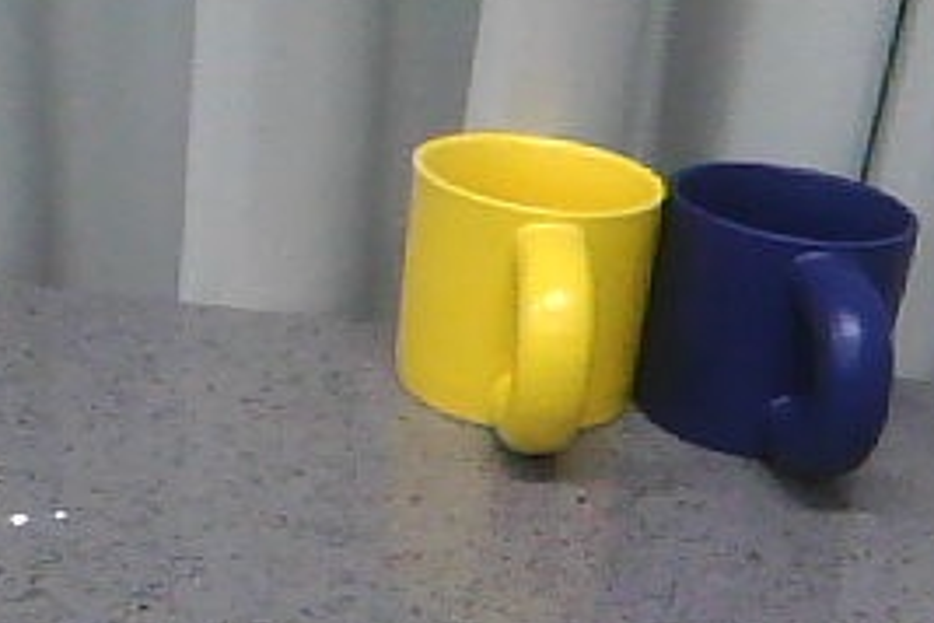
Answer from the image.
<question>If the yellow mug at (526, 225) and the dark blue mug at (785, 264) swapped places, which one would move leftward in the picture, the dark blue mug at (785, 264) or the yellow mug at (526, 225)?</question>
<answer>the dark blue mug</answer>
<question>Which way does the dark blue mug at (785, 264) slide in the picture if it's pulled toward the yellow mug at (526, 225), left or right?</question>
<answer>left</answer>
